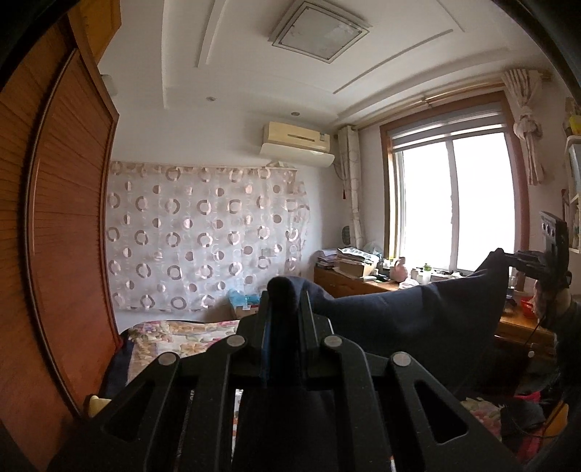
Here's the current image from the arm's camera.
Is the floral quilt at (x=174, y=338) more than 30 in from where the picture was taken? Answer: yes
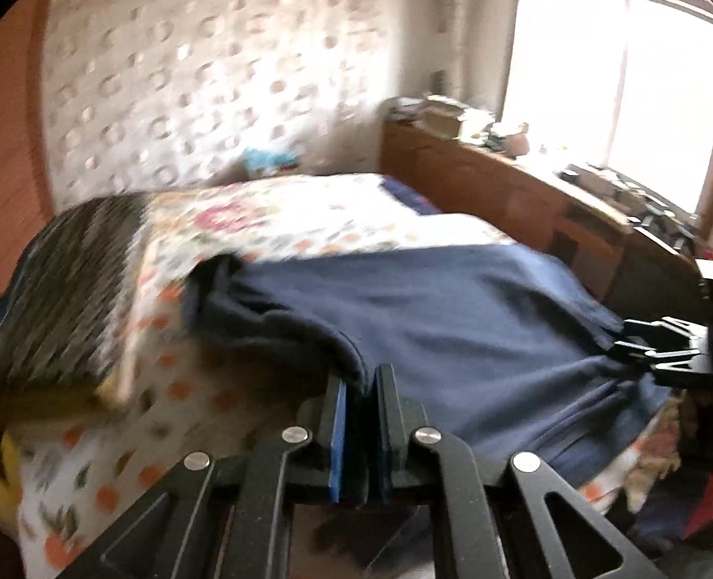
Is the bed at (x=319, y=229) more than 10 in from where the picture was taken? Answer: yes
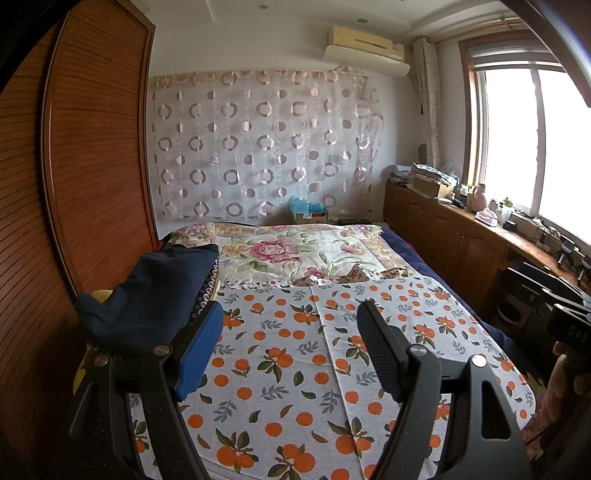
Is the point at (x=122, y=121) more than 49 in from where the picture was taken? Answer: no
